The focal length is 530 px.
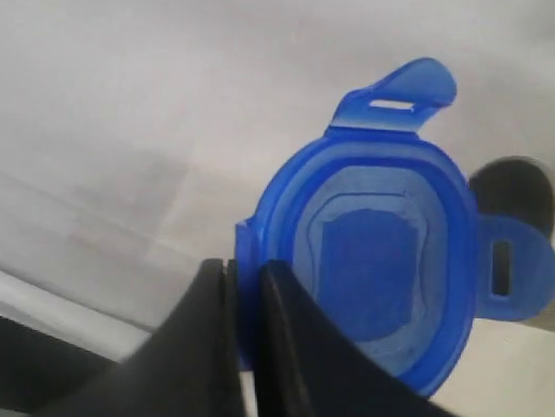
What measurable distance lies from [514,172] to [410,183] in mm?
177

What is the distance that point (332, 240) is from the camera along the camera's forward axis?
146mm

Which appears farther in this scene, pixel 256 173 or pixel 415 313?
pixel 256 173

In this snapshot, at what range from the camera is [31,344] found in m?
0.489

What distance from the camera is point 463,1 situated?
14.44 inches

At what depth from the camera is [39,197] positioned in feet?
1.384

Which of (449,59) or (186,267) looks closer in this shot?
(449,59)

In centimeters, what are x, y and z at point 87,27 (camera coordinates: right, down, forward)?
(-13.5, -12.8, 36.5)

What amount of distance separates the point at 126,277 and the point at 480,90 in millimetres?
328

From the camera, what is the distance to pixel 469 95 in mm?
405

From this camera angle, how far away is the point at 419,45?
38.2 centimetres

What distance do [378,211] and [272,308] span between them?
0.061 m

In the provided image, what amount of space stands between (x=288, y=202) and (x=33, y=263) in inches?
15.25

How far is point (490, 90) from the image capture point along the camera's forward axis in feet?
1.324

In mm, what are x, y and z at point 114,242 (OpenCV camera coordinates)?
(-139, 29, 444)

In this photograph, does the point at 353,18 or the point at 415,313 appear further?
the point at 353,18

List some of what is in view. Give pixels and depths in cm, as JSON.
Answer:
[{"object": "blue lid", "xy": [373, 250], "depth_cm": 15.0}]

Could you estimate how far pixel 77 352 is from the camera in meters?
0.495
